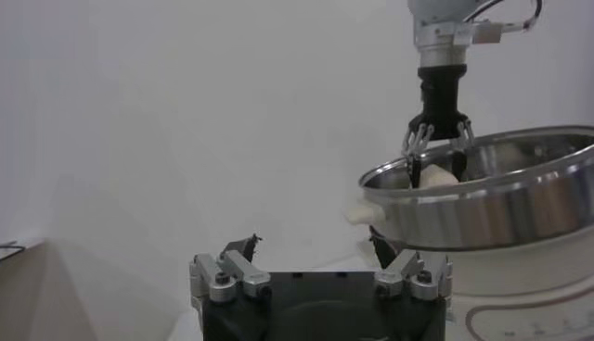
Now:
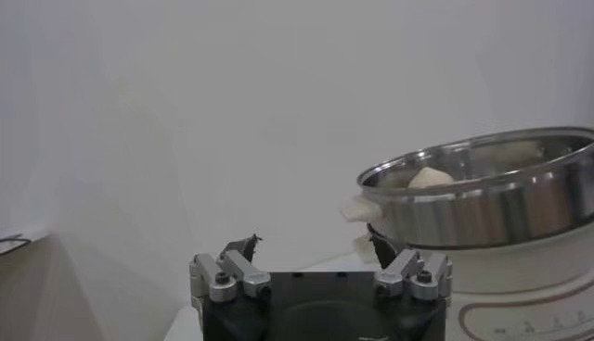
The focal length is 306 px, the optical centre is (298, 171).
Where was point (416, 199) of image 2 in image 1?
[419, 200]
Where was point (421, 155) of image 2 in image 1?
[424, 155]
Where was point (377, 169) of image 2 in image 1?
[379, 170]
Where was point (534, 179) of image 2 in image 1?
[539, 178]
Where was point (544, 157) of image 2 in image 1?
[548, 157]
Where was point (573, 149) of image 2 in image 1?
[576, 148]
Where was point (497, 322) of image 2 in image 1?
[505, 325]
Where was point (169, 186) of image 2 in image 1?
[167, 190]
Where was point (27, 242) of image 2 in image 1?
[21, 249]
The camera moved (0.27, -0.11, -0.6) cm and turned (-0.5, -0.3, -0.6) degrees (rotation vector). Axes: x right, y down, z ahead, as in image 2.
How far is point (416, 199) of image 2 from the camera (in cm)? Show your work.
Match in image 1: (419, 200)
Lens distortion: small
Without the rotation = (419, 200) rotated by (0.5, 0.3, 0.6) degrees = (420, 199)
Disparity in x = 420 - 416 = 4 px, too small to triangulate
Depth by eye ~ 32.1 cm
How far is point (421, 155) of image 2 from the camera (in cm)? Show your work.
Match in image 1: (424, 155)
Lens distortion: small
Without the rotation = (424, 155) rotated by (0.5, 0.3, 0.6) degrees = (426, 154)
Disparity in x = 426 - 421 = 5 px, too small to triangulate
Depth by eye ~ 52.4 cm
